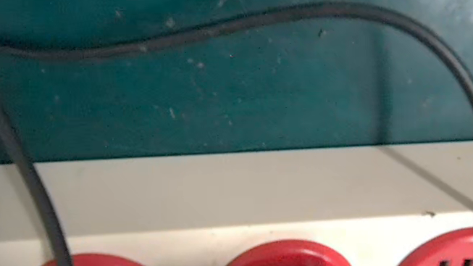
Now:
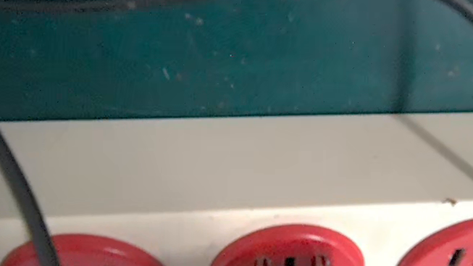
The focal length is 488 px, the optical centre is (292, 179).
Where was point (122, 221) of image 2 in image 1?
[131, 240]
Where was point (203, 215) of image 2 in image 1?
[205, 232]
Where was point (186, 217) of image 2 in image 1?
[190, 234]
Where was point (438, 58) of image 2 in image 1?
[411, 91]
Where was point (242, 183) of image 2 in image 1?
[240, 204]
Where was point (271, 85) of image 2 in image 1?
[264, 121]
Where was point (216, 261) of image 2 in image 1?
out of view
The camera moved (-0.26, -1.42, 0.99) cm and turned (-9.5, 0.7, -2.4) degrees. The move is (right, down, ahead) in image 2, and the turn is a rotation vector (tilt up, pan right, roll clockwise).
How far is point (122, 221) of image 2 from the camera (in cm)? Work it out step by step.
Same point in image 1: (131, 240)
Lens distortion: small
Without the rotation = (131, 240) rotated by (9.5, -0.7, 2.4) degrees = (125, 152)
Parallax in y = 152 − 221 = -69 px
Pixels from centre = 152 − 179 = -27 px
Depth = (focal length × move down − pixels from centre × move ahead) / parallax = (488 × (-1.42) − (-27) × 0.99) / (-69) = (-692.96 − (-26.73)) / (-69) = -666.23 / (-69) = 9.7 cm
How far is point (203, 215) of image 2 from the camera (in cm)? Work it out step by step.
Same point in image 1: (205, 232)
Lens distortion: small
Without the rotation = (205, 232) rotated by (9.5, -0.7, 2.4) degrees = (199, 147)
Parallax in y = 147 − 215 = -68 px
Pixels from centre = 147 − 179 = -32 px
Depth = (focal length × move down − pixels from centre × move ahead) / parallax = (488 × (-1.42) − (-32) × 0.99) / (-68) = (-692.96 − (-31.68)) / (-68) = -661.28 / (-68) = 9.7 cm
